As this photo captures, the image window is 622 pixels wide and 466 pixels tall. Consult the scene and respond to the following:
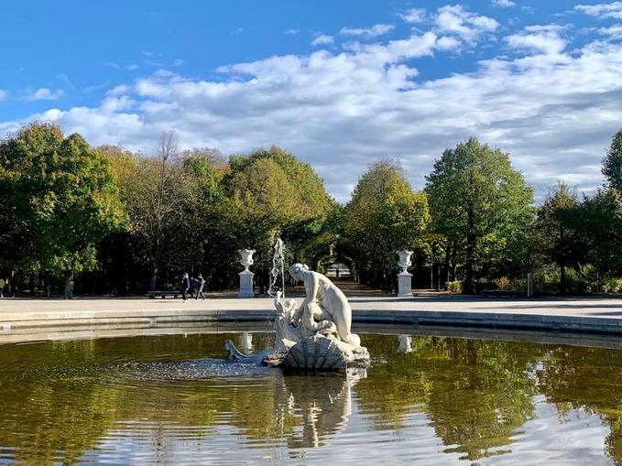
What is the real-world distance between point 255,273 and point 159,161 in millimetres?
9630

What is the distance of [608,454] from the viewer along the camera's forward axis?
7109mm

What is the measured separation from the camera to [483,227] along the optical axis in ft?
134

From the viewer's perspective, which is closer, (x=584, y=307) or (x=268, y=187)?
(x=584, y=307)

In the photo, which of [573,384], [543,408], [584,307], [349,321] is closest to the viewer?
[543,408]

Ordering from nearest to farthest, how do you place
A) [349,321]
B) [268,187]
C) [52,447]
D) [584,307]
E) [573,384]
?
[52,447] → [573,384] → [349,321] → [584,307] → [268,187]

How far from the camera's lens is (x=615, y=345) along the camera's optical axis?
16.7m

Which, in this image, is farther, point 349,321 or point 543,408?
point 349,321

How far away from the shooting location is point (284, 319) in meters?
13.7

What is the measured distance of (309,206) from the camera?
47.3 meters

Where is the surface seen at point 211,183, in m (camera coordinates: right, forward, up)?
(-6.56, 46.69, 3.25)

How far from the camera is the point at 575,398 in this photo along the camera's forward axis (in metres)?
10.1

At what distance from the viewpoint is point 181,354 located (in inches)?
599

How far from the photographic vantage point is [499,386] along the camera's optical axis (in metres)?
11.0

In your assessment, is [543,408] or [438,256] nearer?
[543,408]

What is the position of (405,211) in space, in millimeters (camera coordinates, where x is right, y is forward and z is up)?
(5312, 40143, 1238)

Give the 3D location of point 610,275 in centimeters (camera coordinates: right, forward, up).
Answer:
(1663, 3968, -234)

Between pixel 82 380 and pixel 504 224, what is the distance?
32.8 metres

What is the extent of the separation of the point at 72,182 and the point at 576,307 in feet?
80.7

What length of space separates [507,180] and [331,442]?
3701 centimetres

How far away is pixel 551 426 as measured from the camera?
8.38 metres

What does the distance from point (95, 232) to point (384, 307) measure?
17.3m

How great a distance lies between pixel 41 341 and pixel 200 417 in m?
10.2
